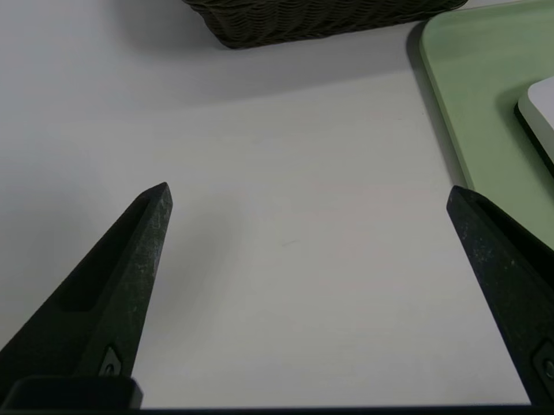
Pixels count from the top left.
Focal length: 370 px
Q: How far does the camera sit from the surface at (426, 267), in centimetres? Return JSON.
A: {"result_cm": 28.0}
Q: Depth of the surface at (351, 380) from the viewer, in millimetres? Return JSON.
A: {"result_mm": 257}
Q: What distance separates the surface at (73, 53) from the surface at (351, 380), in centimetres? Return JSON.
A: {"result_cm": 34.8}
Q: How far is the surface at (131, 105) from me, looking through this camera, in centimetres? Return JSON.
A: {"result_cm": 31.0}
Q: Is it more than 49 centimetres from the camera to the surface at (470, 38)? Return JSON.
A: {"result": false}
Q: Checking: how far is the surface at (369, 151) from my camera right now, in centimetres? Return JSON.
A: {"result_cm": 30.5}
